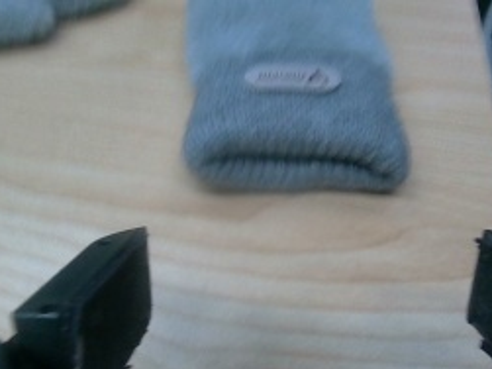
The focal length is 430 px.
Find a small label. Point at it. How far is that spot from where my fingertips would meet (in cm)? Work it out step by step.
Where the fingertips would meet: at (301, 260), depth ≈ 11.2 cm
Small label: at (293, 79), depth ≈ 16.7 cm
Forward = object depth − fingertip depth = 16.7 − 11.2 = 5.5 cm
Right of the fingertips ≈ 0.1 cm
Down from the fingertips ≈ -6.8 cm
Straight-line distance = √(forward² + right² + down²) = √(5.5² + 0.1² + (-6.8)²) = 8.7 cm
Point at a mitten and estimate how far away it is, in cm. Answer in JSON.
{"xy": [295, 108], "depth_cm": 15.7}
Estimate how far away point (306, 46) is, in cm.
18.7
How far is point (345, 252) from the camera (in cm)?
15.4
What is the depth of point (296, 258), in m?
0.15
